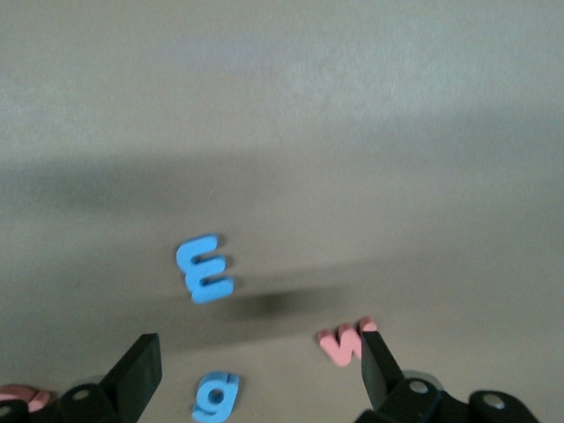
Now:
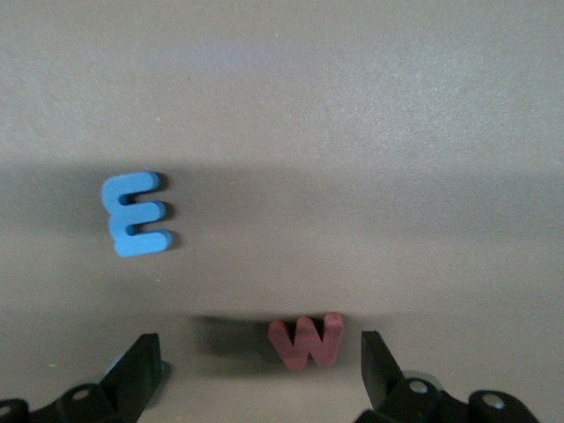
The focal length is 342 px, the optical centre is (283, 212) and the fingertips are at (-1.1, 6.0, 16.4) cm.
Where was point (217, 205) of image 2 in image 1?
[266, 250]
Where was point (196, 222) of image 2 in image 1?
[252, 264]
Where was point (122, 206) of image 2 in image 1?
[194, 265]
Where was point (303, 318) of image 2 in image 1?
[343, 325]
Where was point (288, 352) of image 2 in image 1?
[337, 353]
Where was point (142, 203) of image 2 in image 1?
[209, 260]
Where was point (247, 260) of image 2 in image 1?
[295, 288]
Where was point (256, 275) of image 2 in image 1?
[304, 298]
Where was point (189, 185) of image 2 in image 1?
[241, 236]
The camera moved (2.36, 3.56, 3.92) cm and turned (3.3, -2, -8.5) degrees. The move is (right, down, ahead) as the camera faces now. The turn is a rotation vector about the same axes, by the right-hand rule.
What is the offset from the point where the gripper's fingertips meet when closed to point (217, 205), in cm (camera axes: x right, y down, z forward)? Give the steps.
In image 1: (266, 250)
Lens distortion: small
Corrected for the turn = (266, 250) rotated by (-3.3, 2, 8.5) degrees = (271, 268)
Parallax in y = 268 - 205 = 63 px
Pixels from centre = 268 - 212 = 56 px
Depth = (focal length * move down - pixels from centre * move ahead) / parallax = (342 * 3.56 - 56 * 3.92) / 63 = (1217.52 - 219.52) / 63 = 998 / 63 = 15.8 cm
Right of the camera = (x - centre x) * depth / focal length = (217 - 283) * 15.8 / 342 = -3.0 cm
Down from the camera = (y - centre y) * depth / focal length = (205 - 212) * 15.8 / 342 = -0.3 cm
From the fingertips = (right, down, depth) - fingertips = (-3.0, -0.3, 15.8) - (-1.1, 6.0, 16.4) = (-1.9, -6.3, -0.6) cm
Would closing now pinch that exact spot? no
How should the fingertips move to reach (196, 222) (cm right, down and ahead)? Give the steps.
In image 1: (252, 264)
Lens distortion: small
Corrected for the turn = (252, 264) rotated by (-3.3, 2, 8.5) degrees = (255, 280)
Parallax in x = 255 - 196 = 59 px
Pixels from centre = 255 - 283 = -28 px
Depth = (focal length * move right - pixels from centre * move ahead) / parallax = (342 * 2.36 - (-28) * 3.92) / 59 = (807.12 - (-109.76)) / 59 = 916.88 / 59 = 15.5 cm
Right of the camera = (x - centre x) * depth / focal length = (196 - 283) * 15.5 / 342 = -3.9 cm
Down from the camera = (y - centre y) * depth / focal length = (222 - 212) * 15.5 / 342 = 0.5 cm
From the fingertips = (right, down, depth) - fingertips = (-3.9, 0.5, 15.5) - (-1.1, 6.0, 16.4) = (-2.8, -5.5, -0.9) cm
Would closing now pinch that exact spot? no
